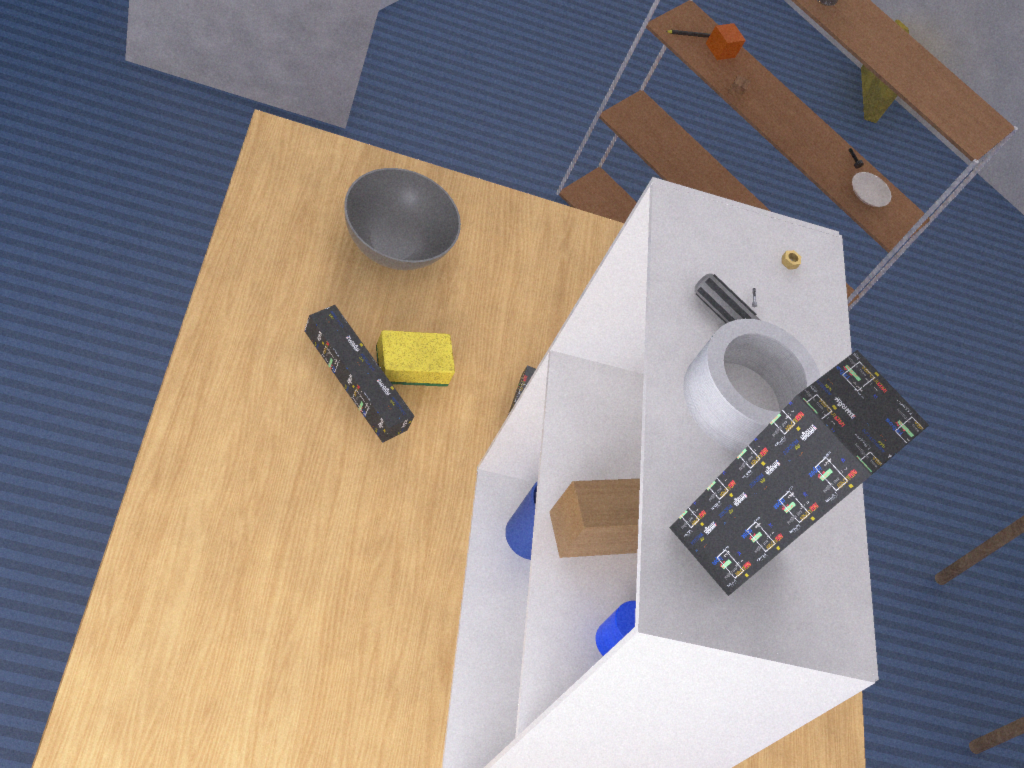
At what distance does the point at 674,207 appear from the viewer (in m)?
1.158

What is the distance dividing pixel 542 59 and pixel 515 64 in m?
0.087

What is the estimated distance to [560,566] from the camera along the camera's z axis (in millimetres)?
1263

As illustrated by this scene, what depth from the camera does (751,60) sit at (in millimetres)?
2645

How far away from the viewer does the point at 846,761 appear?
159.1 centimetres

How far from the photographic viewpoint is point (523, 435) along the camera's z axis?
1.563 meters

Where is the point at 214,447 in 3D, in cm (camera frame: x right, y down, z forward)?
(-37.5, 8.0, 155.0)

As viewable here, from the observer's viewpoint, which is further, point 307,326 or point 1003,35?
point 1003,35

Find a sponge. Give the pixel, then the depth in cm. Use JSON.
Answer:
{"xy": [416, 358], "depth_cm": 166.6}

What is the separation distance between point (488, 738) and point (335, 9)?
69.09 inches

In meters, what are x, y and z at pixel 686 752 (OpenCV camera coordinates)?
(0.160, 0.338, 1.128)

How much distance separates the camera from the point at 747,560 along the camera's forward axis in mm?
915

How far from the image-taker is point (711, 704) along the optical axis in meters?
1.021

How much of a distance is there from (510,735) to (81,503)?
115.0 cm

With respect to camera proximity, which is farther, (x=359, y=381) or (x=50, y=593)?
(x=50, y=593)

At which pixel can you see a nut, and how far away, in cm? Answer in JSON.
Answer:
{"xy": [794, 259], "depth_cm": 116.6}

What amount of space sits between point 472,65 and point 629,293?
204.3cm

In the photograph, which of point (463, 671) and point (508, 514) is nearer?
point (463, 671)

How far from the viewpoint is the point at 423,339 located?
1.686m
